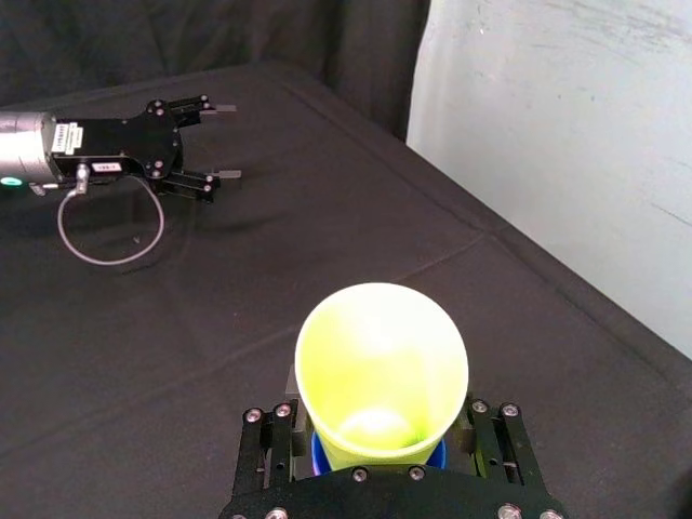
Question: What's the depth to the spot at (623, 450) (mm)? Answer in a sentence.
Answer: The spot at (623, 450) lies at roughly 293 mm from the camera.

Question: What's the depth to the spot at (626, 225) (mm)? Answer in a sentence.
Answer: The spot at (626, 225) lies at roughly 618 mm from the camera.

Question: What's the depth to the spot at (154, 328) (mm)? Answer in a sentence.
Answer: The spot at (154, 328) lies at roughly 359 mm from the camera.

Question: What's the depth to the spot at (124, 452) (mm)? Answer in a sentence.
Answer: The spot at (124, 452) lies at roughly 285 mm from the camera.

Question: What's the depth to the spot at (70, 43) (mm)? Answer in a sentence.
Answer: The spot at (70, 43) lies at roughly 646 mm from the camera.

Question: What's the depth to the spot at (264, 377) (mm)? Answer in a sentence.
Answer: The spot at (264, 377) lies at roughly 328 mm from the camera.

